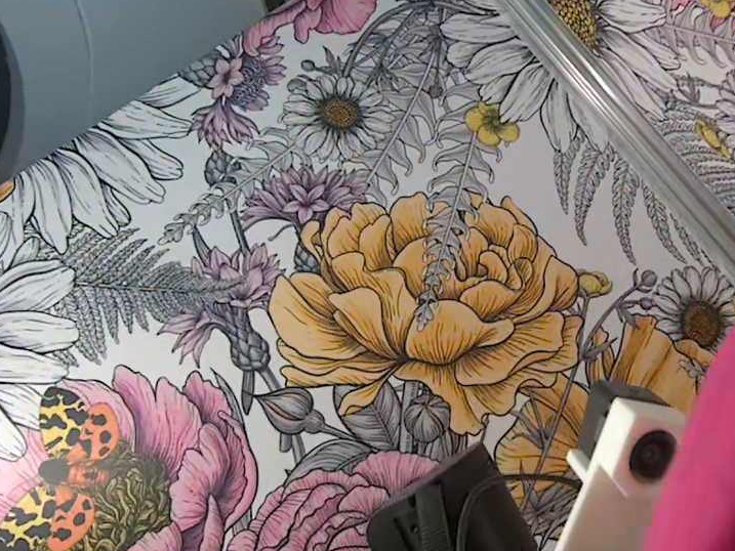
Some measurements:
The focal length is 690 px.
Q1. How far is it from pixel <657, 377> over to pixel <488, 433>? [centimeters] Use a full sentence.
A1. Pixel <488, 433> lies at a distance from pixel <657, 377> of about 20.3 cm.

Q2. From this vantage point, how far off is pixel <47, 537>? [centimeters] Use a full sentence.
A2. Relative to the camera, pixel <47, 537> sits at a depth of 76.6 cm.

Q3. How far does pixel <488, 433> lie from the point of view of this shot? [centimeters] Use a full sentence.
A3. The distance from the camera to pixel <488, 433> is 74.3 cm.

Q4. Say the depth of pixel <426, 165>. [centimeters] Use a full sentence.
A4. In this image, the depth of pixel <426, 165> is roughly 82.4 cm.

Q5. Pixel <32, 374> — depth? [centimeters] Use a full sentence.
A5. In this image, the depth of pixel <32, 374> is roughly 80.6 cm.

